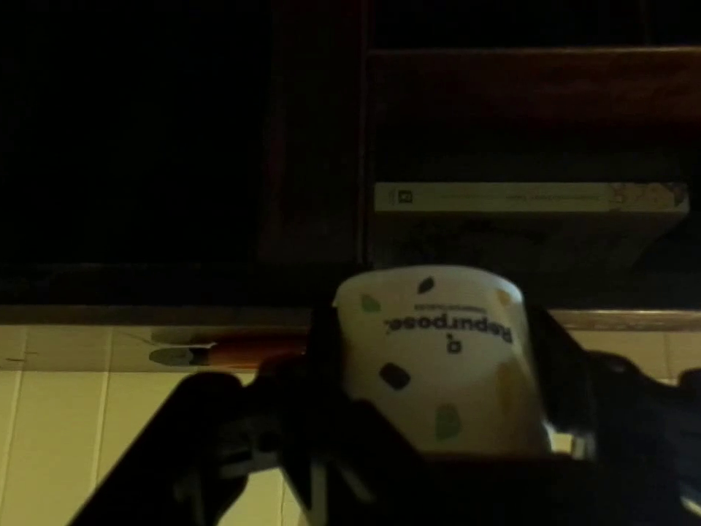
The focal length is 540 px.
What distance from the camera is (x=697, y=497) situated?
0.115 m

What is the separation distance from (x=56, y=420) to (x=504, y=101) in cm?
41.5

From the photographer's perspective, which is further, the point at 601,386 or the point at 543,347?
the point at 543,347

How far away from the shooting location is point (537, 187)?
37.9 centimetres

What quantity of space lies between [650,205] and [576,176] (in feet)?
0.169

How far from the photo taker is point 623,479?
0.080m

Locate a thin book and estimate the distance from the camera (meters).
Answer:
[526, 199], 0.378 meters

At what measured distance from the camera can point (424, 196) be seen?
15.12 inches

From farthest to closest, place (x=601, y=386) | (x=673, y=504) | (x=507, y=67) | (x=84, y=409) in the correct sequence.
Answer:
(x=84, y=409) > (x=507, y=67) > (x=601, y=386) > (x=673, y=504)

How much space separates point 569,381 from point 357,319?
0.054m

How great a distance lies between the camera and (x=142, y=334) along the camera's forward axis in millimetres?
222

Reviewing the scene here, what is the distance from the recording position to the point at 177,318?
0.199 meters

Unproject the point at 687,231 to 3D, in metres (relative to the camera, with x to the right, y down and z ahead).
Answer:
(0.237, -0.022, 0.386)

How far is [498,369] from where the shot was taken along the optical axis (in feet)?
0.438

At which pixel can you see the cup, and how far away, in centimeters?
(438, 379), 13.0 centimeters

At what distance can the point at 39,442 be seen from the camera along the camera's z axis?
42.9cm

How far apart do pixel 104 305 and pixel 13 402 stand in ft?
1.053

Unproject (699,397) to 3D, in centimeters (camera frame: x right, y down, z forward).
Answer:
(7.4, 2.8, 11.6)

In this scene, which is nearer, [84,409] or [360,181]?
[360,181]
